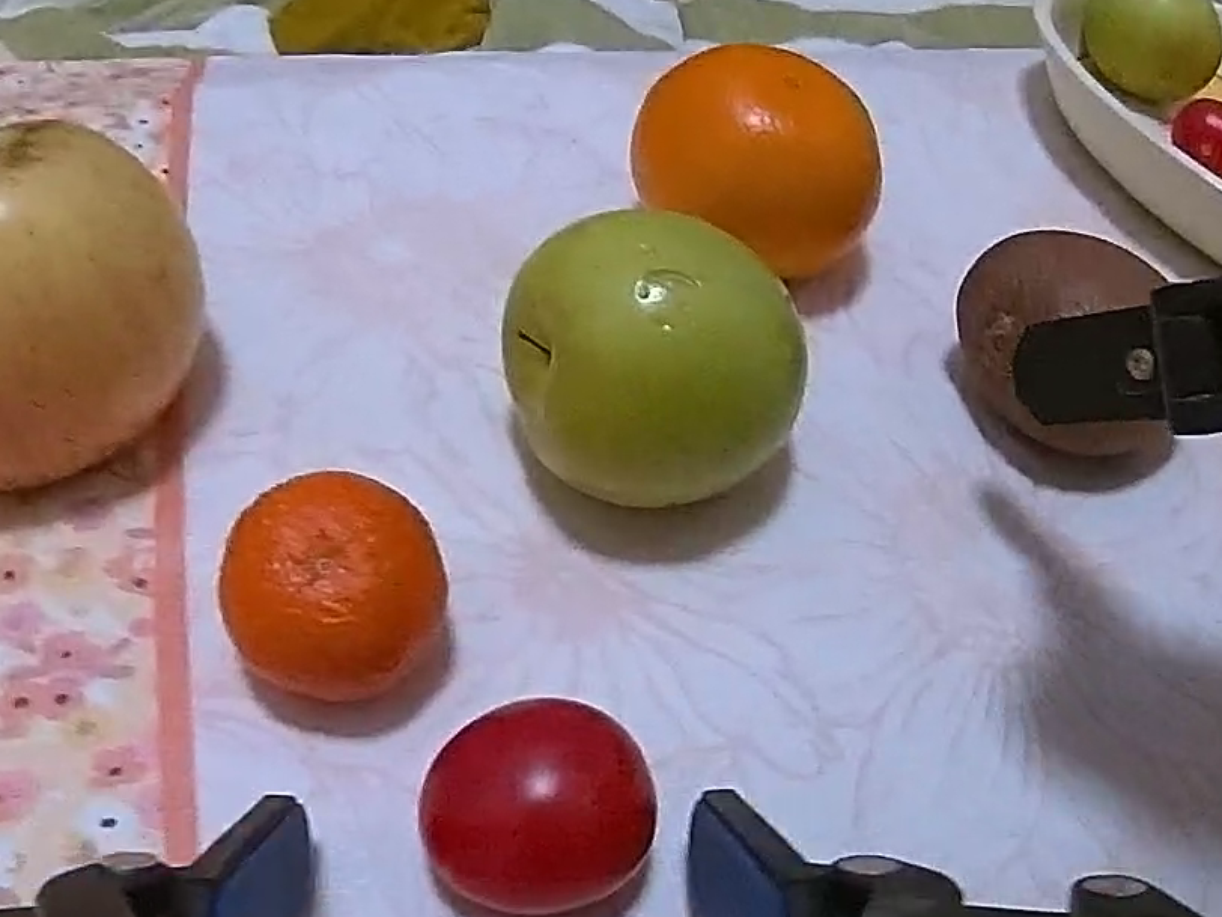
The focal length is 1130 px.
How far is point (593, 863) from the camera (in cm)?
15.0
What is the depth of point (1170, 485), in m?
0.224
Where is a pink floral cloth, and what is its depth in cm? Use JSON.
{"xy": [799, 660], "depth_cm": 19.2}
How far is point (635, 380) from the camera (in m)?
0.179
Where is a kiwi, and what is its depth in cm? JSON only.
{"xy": [1048, 282], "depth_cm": 20.9}
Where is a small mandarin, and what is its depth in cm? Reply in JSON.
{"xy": [330, 586], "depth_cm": 16.5}
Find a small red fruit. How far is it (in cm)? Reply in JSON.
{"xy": [539, 804], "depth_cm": 14.9}
